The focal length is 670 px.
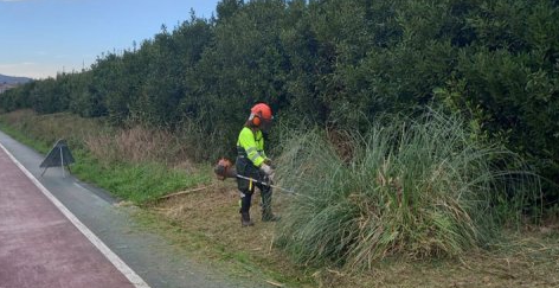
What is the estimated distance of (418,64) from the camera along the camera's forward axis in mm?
8796

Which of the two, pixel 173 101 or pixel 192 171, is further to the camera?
pixel 173 101

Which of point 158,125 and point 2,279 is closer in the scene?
point 2,279

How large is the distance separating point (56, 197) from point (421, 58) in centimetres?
729

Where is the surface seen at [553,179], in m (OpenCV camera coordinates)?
(3.11, 0.40, 7.69)

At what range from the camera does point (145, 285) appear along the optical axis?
659 cm

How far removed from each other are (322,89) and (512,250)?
19.0ft

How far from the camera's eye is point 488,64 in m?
7.73

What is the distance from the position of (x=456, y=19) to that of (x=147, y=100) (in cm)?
1253

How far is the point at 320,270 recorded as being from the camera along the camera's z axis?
692 centimetres

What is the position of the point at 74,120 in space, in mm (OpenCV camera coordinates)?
(-10245, -1178, 32837)

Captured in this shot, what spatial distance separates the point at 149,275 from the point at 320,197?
2028 millimetres

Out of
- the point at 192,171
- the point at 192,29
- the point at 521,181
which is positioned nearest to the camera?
the point at 521,181

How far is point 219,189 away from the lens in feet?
39.0

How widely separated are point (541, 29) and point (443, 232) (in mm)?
2526

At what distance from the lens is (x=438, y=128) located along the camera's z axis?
778cm

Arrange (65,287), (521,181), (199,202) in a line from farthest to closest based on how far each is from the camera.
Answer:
(199,202) → (521,181) → (65,287)

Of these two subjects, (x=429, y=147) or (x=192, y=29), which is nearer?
(x=429, y=147)

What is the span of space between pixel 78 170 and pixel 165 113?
347cm

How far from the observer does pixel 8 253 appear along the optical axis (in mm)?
7917

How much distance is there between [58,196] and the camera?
1249 cm

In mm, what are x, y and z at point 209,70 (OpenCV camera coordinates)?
(-1721, -1793, 16164)

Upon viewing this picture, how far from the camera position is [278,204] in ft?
31.4
